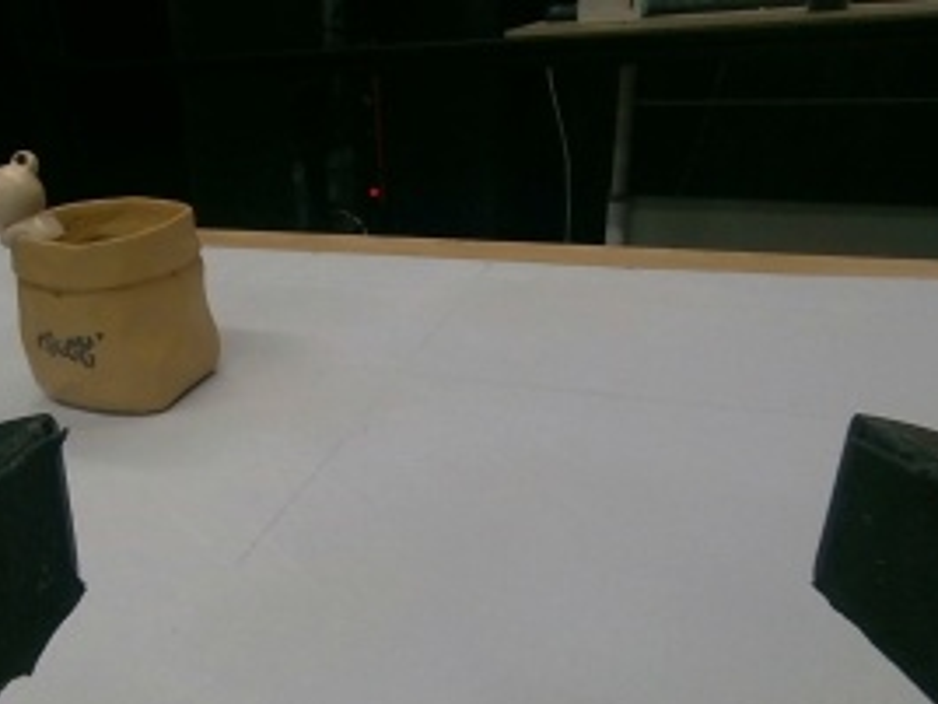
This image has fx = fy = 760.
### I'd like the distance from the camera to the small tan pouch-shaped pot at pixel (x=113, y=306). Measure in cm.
Estimated at 30 cm.

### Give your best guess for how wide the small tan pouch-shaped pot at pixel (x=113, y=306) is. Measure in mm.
80 mm wide.

